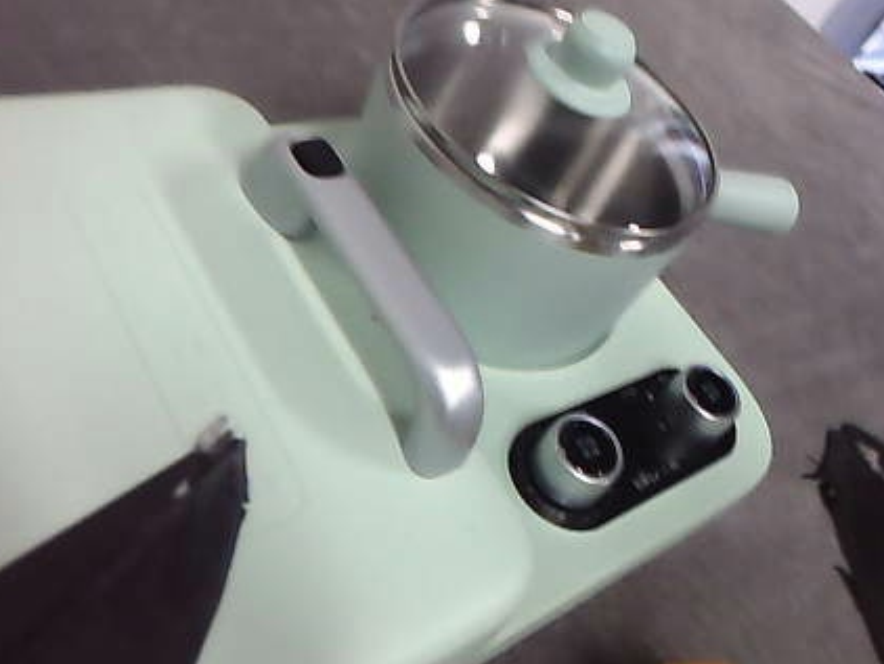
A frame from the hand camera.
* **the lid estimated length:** 15.5 cm.
